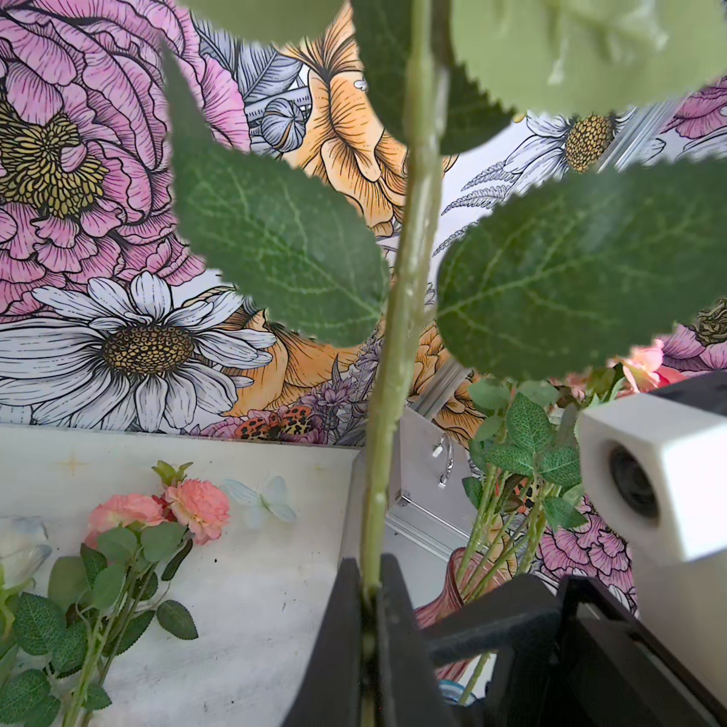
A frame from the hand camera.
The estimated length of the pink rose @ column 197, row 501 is 6.9 cm.
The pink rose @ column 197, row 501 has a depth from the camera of 45.7 cm.
